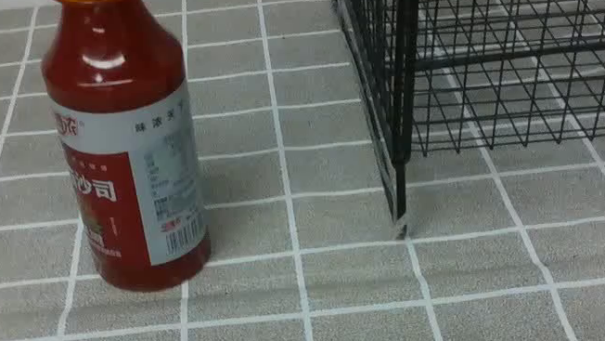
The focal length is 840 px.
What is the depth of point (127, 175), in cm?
29.5
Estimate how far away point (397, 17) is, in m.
0.296
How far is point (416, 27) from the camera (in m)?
0.300
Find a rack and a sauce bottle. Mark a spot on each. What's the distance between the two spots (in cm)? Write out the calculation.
Rack: at (535, 32), depth ≈ 48.1 cm
Sauce bottle: at (115, 77), depth ≈ 27.0 cm
Gap in the image plane ≈ 21.4 cm
Depth gap = 48.1 − 27.0 = 21.1 cm
Straight-line distance = √(gap in the image plane² + depth gap²) = √(21.4² + 21.1²) = 30.1 cm
